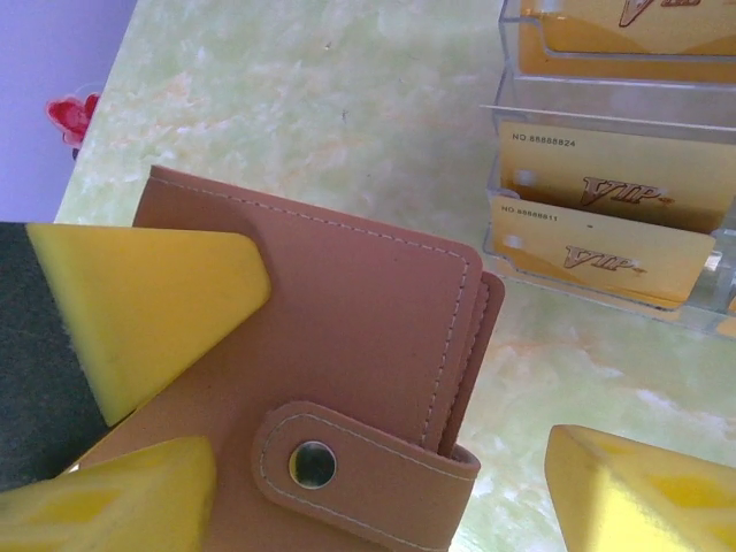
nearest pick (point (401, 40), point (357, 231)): Point (357, 231).
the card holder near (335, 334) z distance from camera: 9.7 centimeters.
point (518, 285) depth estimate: 23.8 centimeters.
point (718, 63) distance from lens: 14.7 centimeters.
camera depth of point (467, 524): 22.9 centimeters.
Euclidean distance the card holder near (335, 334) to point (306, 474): 3.0 centimeters.
